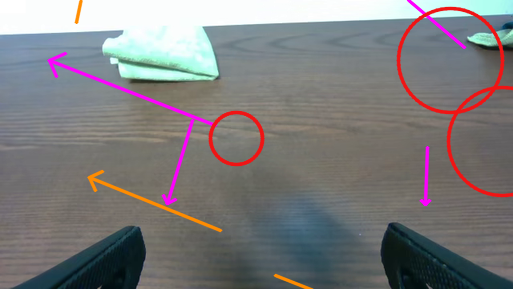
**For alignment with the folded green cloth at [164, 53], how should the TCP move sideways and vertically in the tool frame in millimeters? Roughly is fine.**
Lining up the fingers on the folded green cloth at [164, 53] means moving them 137 millimeters left and 26 millimeters up.

